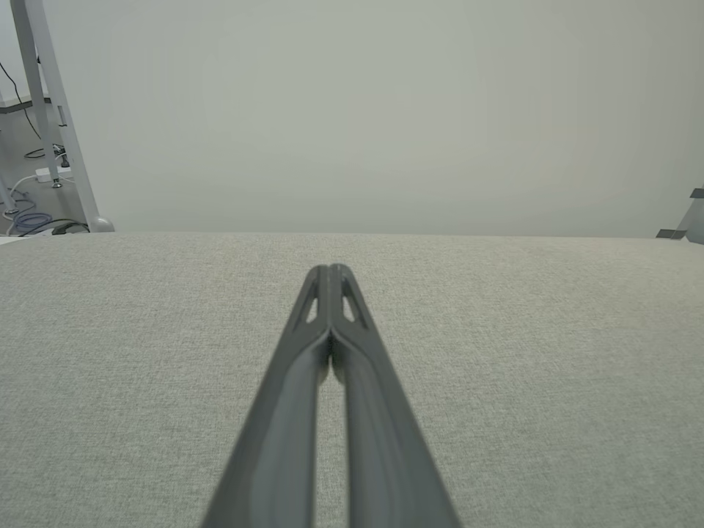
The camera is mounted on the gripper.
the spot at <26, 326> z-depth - 0.270m
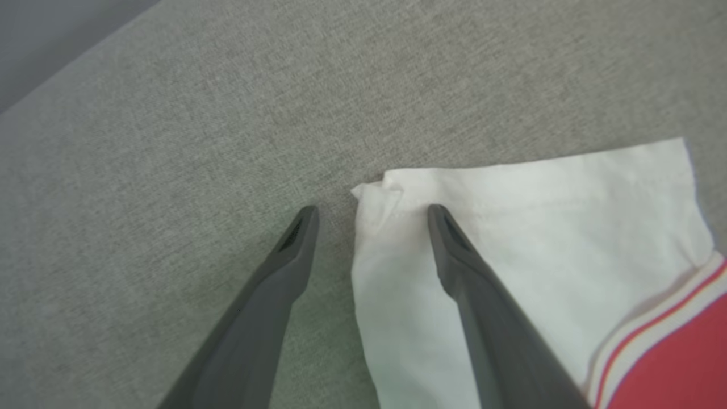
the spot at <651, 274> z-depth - 0.097m
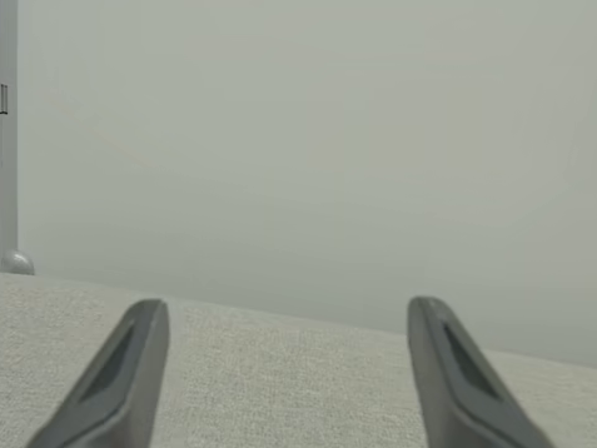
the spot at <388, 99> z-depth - 0.676m
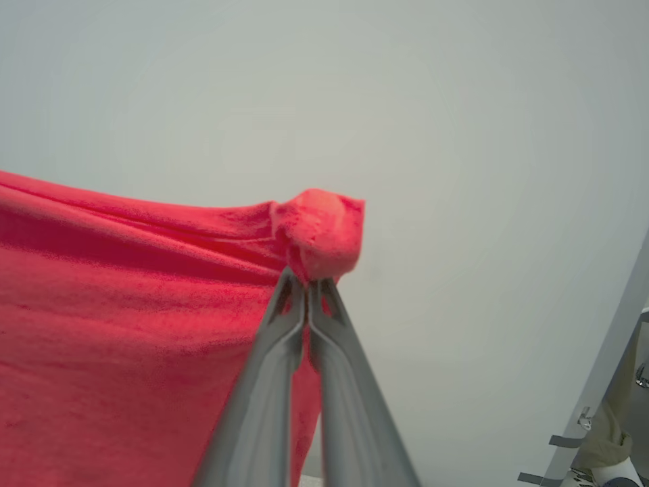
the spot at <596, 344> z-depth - 0.455m
